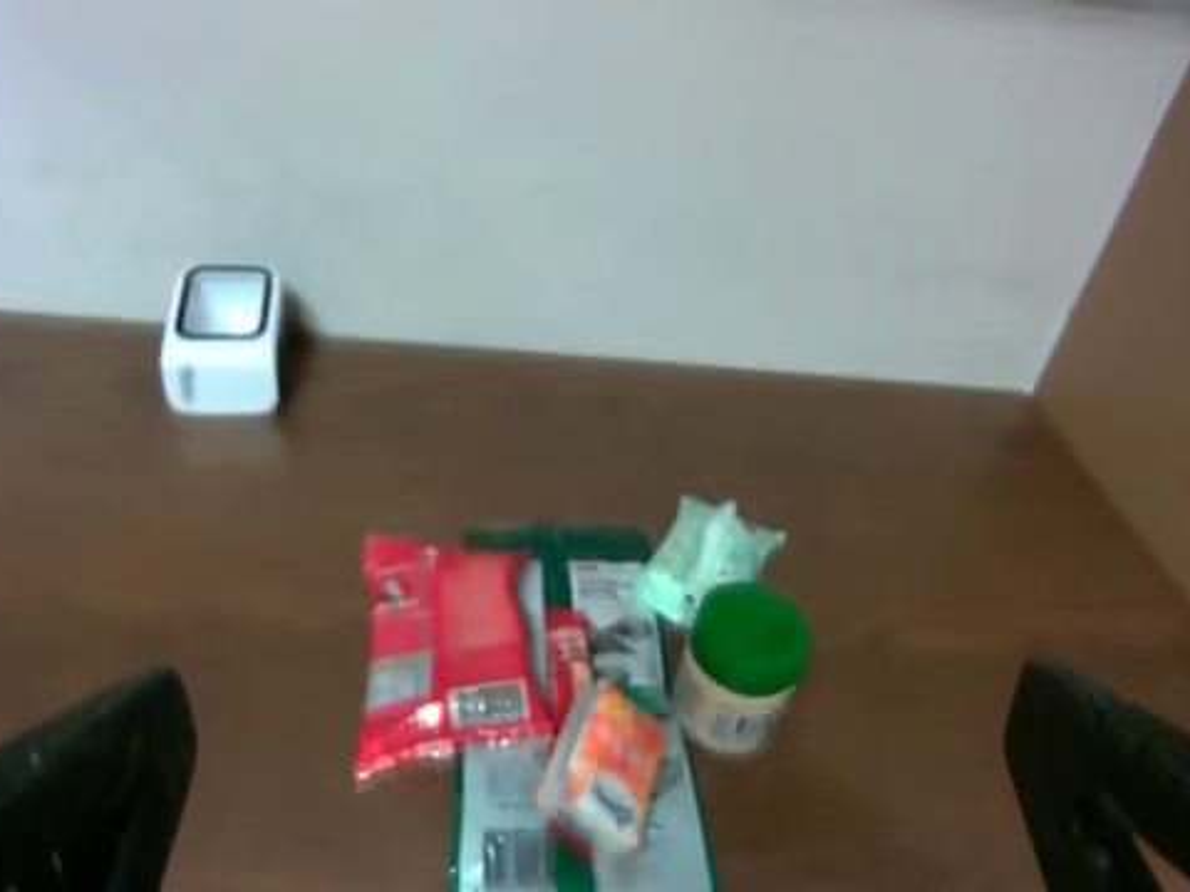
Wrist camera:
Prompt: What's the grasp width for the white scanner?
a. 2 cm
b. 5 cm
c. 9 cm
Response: c

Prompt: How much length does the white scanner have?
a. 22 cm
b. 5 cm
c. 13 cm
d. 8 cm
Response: c

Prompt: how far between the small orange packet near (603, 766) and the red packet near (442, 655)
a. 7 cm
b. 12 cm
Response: b

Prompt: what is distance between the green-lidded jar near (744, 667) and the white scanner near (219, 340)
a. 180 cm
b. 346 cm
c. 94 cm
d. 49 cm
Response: d

